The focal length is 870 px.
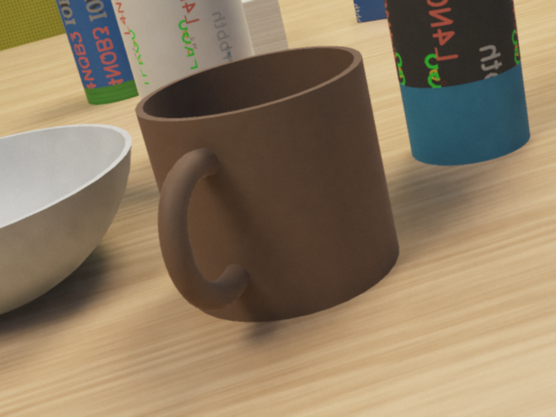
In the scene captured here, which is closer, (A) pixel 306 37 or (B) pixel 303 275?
(B) pixel 303 275

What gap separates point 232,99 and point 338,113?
0.274ft

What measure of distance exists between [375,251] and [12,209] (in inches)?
8.91

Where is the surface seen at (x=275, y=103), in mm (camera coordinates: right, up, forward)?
(-1, 35, 291)

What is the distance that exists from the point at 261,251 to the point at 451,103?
0.15 m

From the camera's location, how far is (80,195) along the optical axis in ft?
1.15

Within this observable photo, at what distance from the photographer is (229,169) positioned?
0.982 ft

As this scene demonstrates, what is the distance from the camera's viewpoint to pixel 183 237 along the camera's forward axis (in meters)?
0.28

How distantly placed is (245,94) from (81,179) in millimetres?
123

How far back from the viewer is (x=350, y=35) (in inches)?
30.18

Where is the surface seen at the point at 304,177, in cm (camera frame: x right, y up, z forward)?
(0.9, 1.1, 30.2)

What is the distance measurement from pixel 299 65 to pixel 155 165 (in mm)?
83

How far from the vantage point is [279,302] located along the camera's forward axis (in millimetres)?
318

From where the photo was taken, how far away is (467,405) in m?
0.25

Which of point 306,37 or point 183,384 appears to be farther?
point 306,37

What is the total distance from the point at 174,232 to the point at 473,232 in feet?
0.45

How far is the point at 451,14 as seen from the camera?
39.4 cm

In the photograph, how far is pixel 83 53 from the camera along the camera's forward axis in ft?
2.38

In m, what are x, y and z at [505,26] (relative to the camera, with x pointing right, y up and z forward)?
(0.105, 0.085, 0.404)

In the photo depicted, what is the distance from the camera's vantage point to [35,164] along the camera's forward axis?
0.47m
